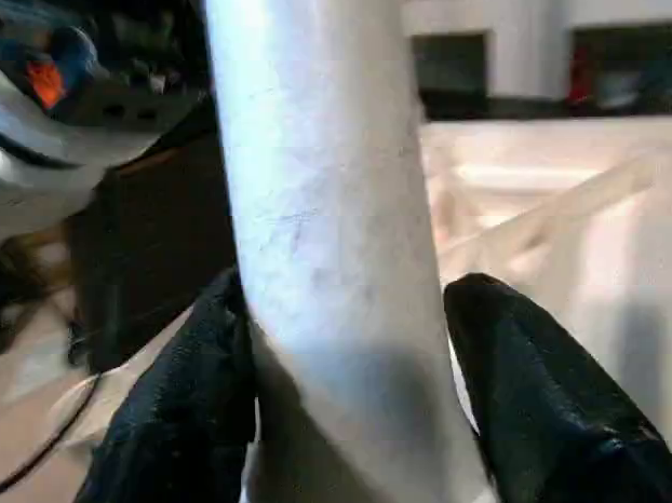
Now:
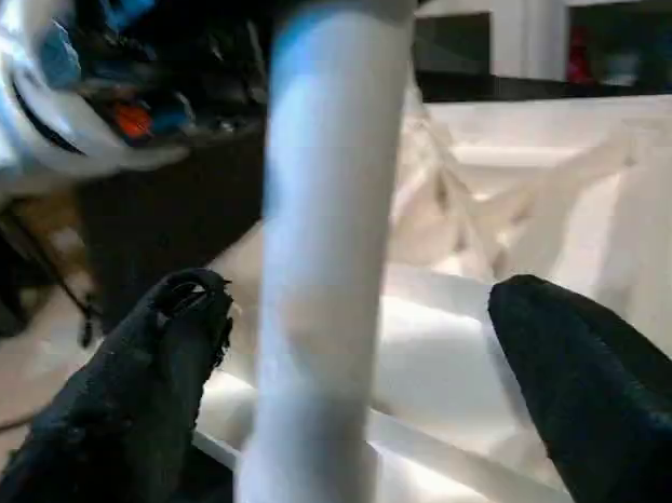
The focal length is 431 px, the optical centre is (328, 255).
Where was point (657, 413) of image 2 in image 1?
on the gripper
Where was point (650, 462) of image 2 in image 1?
on the gripper
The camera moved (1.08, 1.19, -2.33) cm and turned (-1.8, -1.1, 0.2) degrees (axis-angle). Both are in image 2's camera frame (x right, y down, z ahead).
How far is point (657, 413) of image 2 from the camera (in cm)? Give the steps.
Same point in image 1: it moves with the camera, so can't triangulate
Estimated depth: about 5.8 cm
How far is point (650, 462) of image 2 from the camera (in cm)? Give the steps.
Same point in image 1: it moves with the camera, so can't triangulate
Estimated depth: about 5.8 cm
